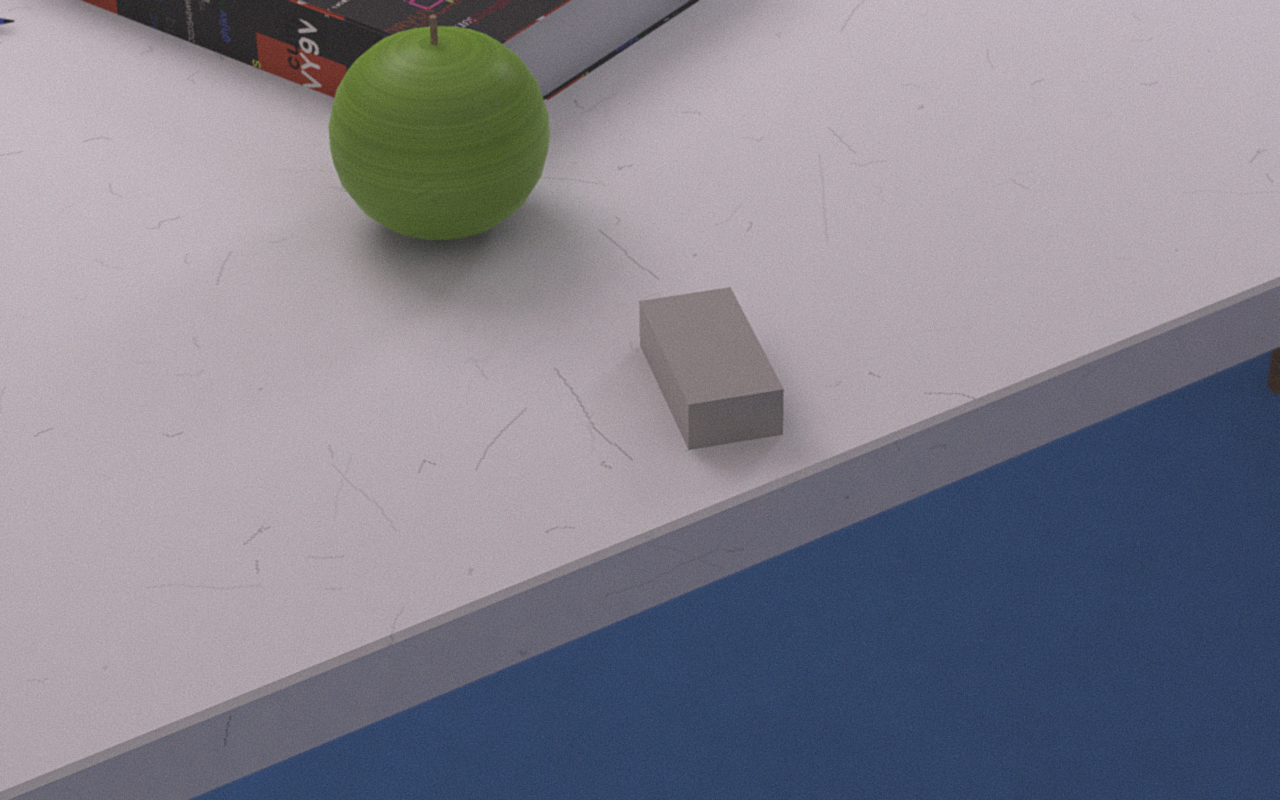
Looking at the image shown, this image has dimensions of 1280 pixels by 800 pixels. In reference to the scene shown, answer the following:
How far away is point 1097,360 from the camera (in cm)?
104.6

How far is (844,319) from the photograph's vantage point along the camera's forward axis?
3.487ft

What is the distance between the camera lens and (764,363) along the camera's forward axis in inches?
39.82

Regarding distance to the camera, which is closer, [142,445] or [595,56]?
[142,445]

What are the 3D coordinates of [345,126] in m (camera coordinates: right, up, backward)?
(-0.098, 0.091, -1.075)

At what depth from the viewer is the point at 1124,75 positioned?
3.917ft

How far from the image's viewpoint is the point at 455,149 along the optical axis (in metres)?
1.062

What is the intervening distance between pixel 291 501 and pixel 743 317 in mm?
159

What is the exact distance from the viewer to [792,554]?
8.154ft

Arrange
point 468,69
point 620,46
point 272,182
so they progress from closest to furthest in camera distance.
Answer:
1. point 468,69
2. point 272,182
3. point 620,46

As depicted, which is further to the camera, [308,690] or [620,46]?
[620,46]

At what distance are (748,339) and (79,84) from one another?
0.316 m

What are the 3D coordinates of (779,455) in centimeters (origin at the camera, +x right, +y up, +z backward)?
(4.3, -1.7, -100.1)

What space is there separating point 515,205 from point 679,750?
4.114ft

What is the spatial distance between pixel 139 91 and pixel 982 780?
122.1cm

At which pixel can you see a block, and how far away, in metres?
[711, 368], 1.010 metres

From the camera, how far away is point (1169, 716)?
232.4 cm

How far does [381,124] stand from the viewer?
1064 mm
